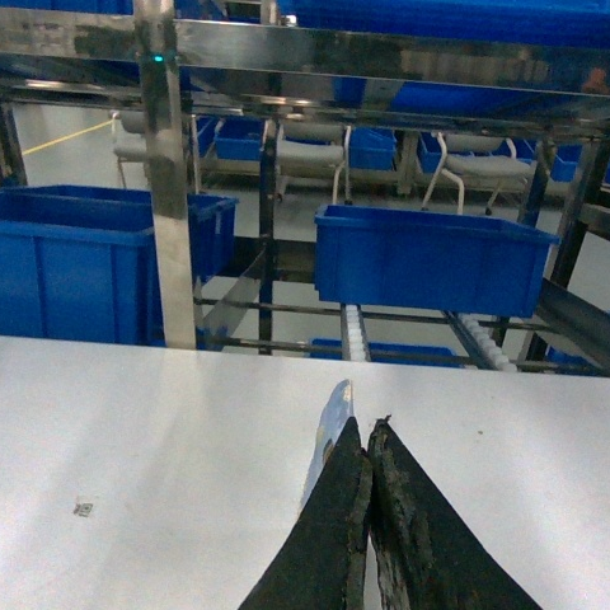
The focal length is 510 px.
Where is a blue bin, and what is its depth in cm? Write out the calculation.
Position in the image: (379, 257)
Endpoints: (316, 251), (541, 271)
Apparent size = sqrt((541 - 316)^2 + (271 - 251)^2) = 226 px
Actual size ≈ 44.9 cm
Depth = focal length * actual size / apparent size = 510 * 44.9 / 226 = 101.3 cm
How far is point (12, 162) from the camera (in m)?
1.29
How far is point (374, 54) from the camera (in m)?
0.45
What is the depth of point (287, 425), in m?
0.51
